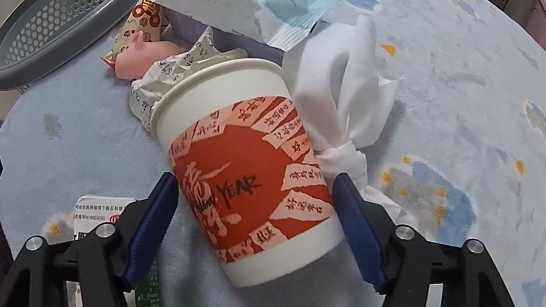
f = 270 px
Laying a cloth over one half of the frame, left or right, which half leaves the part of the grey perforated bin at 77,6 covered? Left.
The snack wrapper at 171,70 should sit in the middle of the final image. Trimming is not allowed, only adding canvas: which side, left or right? Left.
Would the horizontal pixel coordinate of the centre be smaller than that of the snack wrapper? No.
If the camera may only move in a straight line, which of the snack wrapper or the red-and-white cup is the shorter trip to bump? The red-and-white cup.
